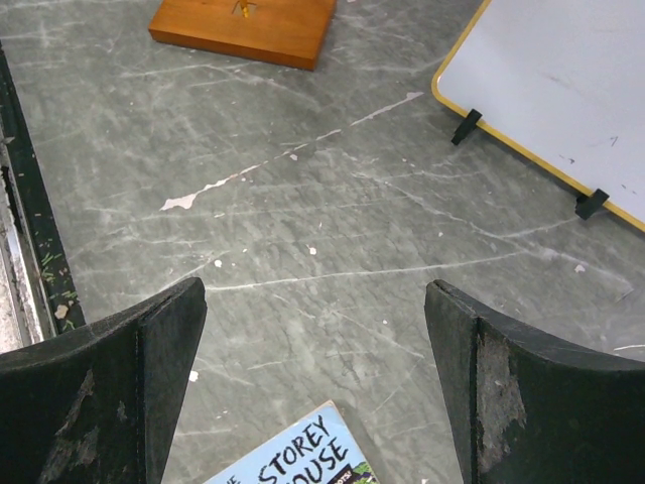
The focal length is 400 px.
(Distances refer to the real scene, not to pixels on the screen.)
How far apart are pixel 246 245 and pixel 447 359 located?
11.89 inches

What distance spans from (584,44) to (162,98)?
455 millimetres

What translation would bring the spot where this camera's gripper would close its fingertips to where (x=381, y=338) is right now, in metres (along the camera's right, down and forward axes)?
(0.050, 0.075, 0.216)

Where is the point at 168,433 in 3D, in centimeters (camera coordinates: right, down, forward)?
(-4.7, 5.6, 11.4)

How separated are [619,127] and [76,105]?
58.9cm

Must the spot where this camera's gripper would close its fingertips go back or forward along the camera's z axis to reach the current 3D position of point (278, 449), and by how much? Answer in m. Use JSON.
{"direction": "forward", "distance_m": 0.163}

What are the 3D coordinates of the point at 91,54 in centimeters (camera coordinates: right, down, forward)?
(-30.0, -23.1, 49.3)

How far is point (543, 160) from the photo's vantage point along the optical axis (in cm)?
40.5

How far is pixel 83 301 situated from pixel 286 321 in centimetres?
19.7

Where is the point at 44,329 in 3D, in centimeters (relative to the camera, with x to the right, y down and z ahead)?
(-27.0, 8.5, 37.0)

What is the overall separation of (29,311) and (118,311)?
0.085 metres

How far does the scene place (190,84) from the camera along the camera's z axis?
47.5 centimetres

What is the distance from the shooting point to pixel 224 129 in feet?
1.479

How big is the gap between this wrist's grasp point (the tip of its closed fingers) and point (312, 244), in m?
0.251

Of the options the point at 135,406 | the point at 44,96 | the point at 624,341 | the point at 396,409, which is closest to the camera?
the point at 135,406

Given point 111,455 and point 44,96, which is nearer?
point 111,455

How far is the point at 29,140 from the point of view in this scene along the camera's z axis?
1.476 feet

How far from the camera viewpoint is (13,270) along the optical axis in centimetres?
38.9

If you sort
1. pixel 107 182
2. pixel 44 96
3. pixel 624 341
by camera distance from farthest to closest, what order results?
pixel 44 96, pixel 107 182, pixel 624 341

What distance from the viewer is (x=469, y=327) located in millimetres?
106

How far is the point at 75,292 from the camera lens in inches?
15.29

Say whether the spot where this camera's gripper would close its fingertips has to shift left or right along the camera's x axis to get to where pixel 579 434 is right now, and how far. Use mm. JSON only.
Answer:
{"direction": "right", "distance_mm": 44}

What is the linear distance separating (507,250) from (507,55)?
201mm

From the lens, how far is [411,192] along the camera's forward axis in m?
0.422

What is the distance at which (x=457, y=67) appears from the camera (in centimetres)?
42.3

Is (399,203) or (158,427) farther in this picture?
(399,203)

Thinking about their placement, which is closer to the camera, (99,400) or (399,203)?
(99,400)
